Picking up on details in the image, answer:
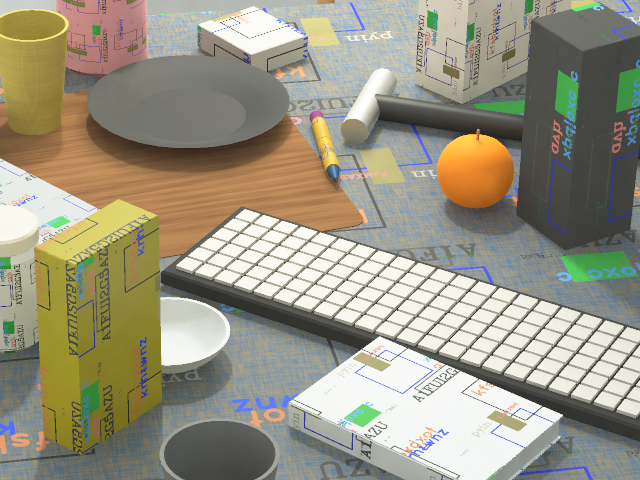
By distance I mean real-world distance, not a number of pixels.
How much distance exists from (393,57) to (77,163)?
379 millimetres

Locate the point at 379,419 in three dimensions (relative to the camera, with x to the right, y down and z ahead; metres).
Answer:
(0.045, 0.135, 1.675)

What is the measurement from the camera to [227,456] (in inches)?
62.24

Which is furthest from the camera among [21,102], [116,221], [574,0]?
[574,0]

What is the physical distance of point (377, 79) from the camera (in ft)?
7.06

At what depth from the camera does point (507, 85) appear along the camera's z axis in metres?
2.21

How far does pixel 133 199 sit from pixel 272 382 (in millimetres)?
311

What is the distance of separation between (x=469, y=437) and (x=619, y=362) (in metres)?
0.17

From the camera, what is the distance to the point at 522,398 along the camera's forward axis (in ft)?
5.59

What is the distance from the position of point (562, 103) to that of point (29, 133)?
1.714ft

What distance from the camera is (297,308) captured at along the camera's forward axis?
1.82m

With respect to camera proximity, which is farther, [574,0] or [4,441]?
[574,0]

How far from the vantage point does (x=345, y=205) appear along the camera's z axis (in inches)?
78.43

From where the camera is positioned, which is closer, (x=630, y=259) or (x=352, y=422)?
(x=352, y=422)

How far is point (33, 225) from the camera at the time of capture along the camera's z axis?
5.725ft

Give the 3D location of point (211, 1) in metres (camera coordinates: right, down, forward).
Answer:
(-0.194, -0.427, 3.988)

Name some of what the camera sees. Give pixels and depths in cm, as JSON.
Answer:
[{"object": "marker", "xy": [325, 145], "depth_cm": 206.0}, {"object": "hammer", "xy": [422, 113], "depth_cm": 210.9}]

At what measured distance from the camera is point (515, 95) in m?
2.19
